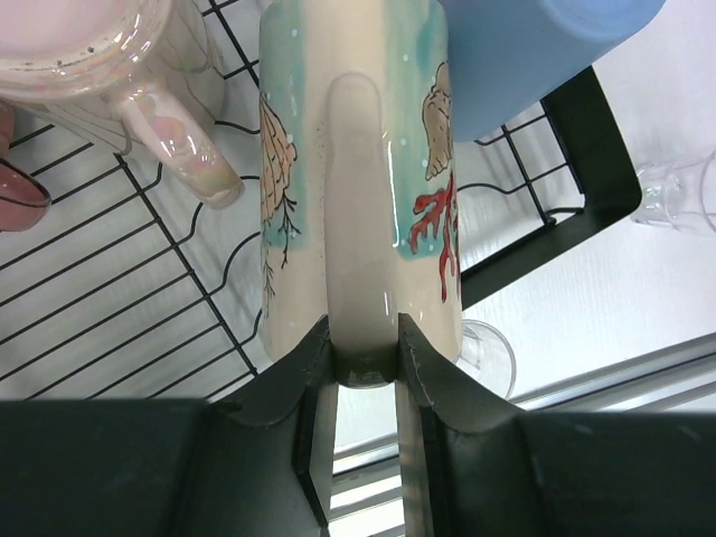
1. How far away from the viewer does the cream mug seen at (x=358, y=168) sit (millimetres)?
I'd estimate 139 mm.
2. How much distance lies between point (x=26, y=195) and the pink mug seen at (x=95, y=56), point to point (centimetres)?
Approximately 12.3 cm.
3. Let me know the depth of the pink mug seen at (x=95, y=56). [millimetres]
That's 133 mm.
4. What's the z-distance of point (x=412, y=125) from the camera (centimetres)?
About 15.2 cm from the camera.
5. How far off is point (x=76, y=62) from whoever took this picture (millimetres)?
Roughly 132 mm from the viewpoint.
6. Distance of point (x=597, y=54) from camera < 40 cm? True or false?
true
